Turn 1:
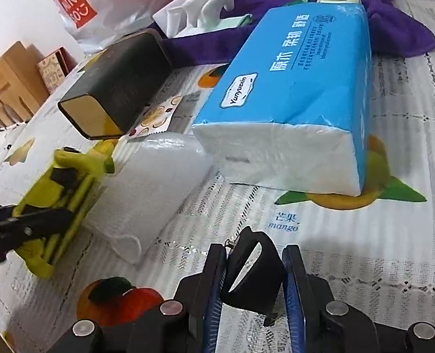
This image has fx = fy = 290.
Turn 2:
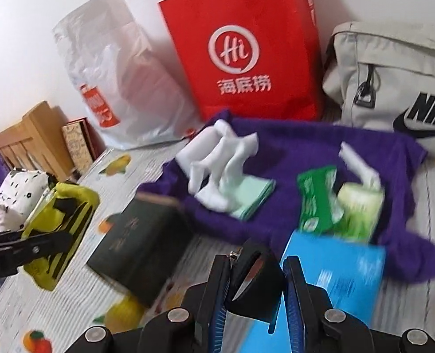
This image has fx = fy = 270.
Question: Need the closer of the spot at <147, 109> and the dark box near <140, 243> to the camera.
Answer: the dark box near <140, 243>

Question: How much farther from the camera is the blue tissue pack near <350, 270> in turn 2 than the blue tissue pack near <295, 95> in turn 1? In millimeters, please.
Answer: 50 millimetres

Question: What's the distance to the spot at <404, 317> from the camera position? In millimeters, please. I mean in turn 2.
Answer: 182 millimetres

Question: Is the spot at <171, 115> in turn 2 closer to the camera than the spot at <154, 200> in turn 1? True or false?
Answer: false

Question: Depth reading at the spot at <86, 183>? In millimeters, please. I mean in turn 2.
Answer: 557 millimetres

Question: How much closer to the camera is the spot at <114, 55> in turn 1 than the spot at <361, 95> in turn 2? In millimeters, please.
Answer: 54 millimetres

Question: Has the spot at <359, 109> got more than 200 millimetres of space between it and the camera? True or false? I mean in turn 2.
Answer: true

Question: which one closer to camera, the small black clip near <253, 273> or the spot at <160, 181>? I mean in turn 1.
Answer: the small black clip near <253, 273>

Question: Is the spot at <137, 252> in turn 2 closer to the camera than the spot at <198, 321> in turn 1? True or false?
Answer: false

